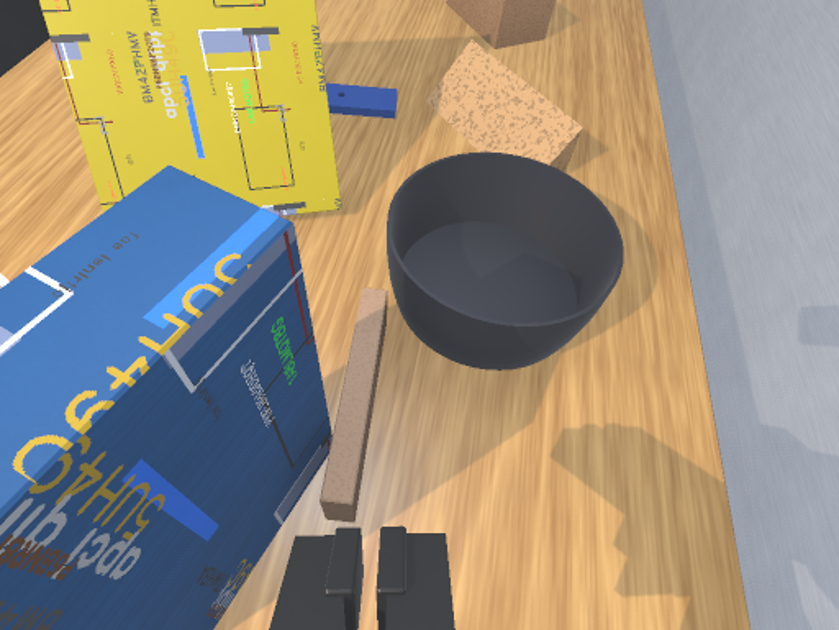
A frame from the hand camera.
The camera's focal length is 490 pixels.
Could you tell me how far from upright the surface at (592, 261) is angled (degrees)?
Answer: around 7°
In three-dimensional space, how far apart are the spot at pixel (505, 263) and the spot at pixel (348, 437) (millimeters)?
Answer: around 172 millimetres
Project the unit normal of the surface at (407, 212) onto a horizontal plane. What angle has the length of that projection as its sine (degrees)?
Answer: around 86°
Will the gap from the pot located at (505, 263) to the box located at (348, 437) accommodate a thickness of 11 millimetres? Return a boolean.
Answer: false
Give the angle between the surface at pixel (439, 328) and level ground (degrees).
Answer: around 85°
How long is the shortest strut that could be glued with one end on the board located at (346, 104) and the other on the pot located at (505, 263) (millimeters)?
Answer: around 130 millimetres
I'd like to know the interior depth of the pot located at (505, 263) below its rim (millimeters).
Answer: around 54 millimetres
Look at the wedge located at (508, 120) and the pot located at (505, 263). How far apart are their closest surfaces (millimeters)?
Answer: around 41 millimetres
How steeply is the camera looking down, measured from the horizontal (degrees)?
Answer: around 55°
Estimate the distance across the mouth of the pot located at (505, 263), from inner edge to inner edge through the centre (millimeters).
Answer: around 131 millimetres
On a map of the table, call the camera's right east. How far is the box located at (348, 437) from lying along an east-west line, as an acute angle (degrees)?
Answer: around 85°
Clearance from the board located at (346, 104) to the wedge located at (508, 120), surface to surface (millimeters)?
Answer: around 26 millimetres
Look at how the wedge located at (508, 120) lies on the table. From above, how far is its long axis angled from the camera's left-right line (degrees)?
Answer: around 57°
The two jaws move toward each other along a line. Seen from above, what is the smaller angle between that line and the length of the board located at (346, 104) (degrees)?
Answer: around 2°
